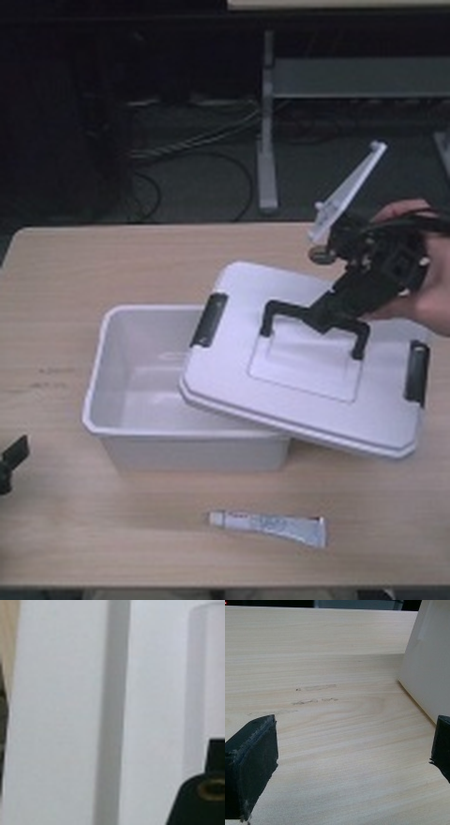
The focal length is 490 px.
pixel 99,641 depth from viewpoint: 14.6 centimetres.
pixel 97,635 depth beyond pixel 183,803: 7.9 centimetres.
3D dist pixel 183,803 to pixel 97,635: 8.8 centimetres.
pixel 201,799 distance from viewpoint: 6.7 centimetres.
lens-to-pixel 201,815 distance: 6.5 centimetres.
